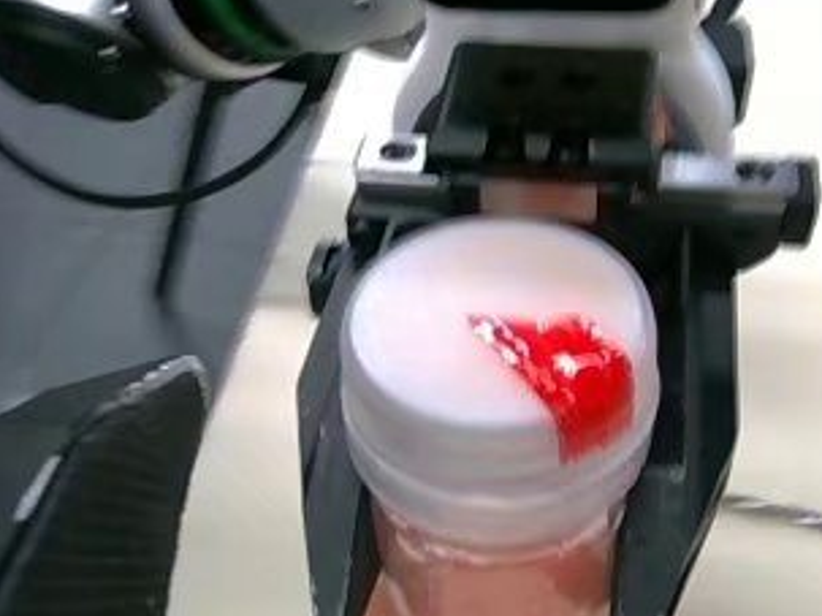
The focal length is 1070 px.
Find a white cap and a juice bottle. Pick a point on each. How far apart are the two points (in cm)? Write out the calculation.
White cap: at (457, 446), depth: about 11.6 cm
Juice bottle: at (500, 359), depth: about 12.0 cm
Offset in the image plane: about 1.0 cm
Depth offset = 12.0 - 11.6 = 0.4 cm
Distance = sqrt(offset in the image plane^2 + depth offset^2) = sqrt(1.0^2 + 0.4^2) = 1.1 cm
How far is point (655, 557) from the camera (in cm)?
14.0
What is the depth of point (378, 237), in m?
0.178
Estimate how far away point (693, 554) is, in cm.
14.3
